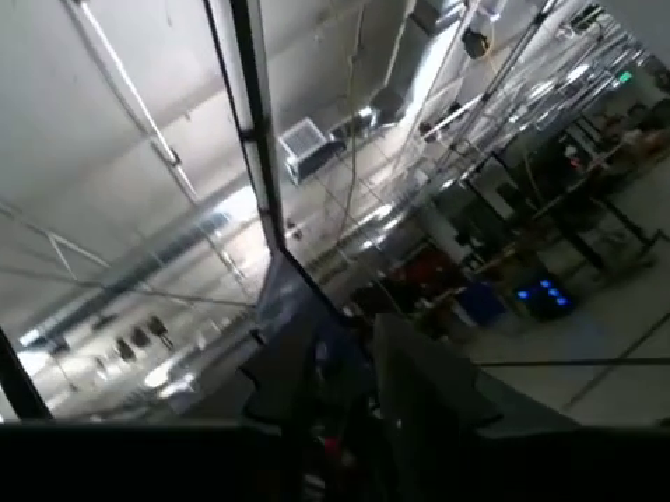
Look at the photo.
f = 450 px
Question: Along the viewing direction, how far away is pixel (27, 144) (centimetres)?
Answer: 223.7 centimetres

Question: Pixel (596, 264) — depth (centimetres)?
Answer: 497.7 centimetres

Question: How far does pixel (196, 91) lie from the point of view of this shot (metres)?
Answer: 2.655 metres

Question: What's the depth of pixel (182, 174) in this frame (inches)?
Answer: 126.3 inches

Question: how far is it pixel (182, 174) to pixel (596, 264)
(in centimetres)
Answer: 428.6 centimetres

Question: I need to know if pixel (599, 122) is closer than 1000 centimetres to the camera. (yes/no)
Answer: Yes

